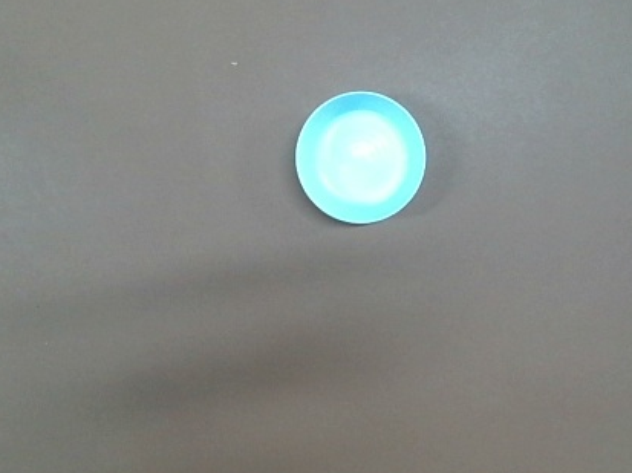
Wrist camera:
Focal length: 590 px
* **estimated width of the blue bowl:** 5 inches
